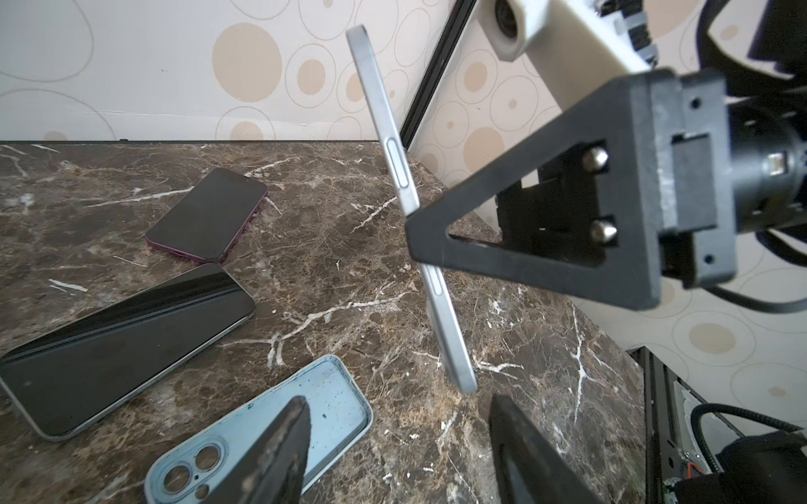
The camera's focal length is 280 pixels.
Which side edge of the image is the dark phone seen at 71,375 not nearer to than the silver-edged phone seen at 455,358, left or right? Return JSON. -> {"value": "right"}
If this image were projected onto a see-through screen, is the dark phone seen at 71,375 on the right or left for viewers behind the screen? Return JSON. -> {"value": "right"}
